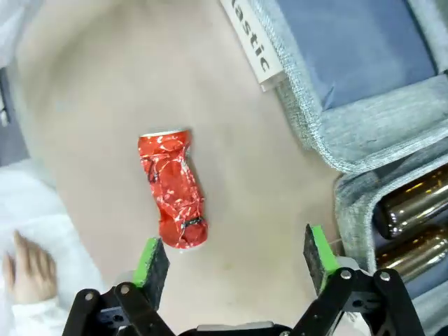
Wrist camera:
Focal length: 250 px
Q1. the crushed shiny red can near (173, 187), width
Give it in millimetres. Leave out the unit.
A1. 48

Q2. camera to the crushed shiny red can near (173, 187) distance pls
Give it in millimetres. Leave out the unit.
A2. 239

